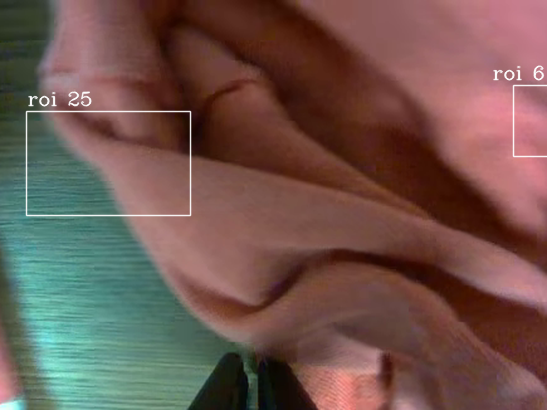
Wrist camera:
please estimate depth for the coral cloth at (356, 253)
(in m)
0.083 m, roughly.
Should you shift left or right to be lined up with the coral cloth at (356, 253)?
I'm going with right.
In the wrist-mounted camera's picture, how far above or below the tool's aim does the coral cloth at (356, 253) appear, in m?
Looks like 0.032 m up.
